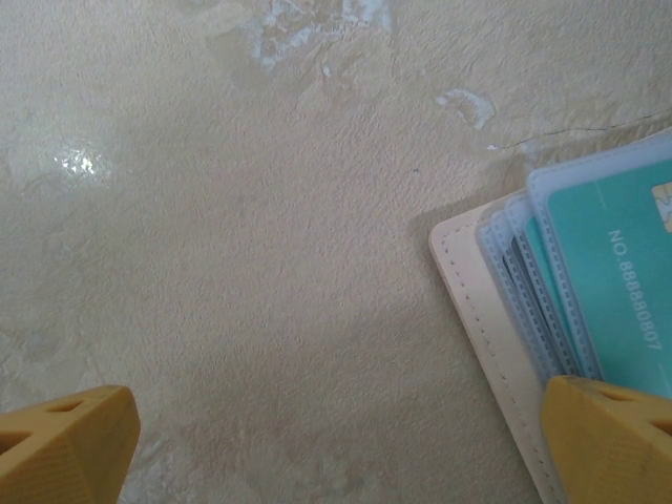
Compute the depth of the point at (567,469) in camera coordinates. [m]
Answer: I'd say 0.084 meters.
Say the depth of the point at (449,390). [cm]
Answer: Roughly 10.4 centimeters from the viewpoint.
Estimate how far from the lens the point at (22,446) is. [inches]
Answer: 2.6 inches or so.
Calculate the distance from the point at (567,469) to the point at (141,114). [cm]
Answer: They're about 14.4 centimeters apart.
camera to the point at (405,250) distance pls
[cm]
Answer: The camera is 10.9 centimeters from the point at (405,250).
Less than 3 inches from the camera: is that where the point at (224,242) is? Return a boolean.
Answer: false
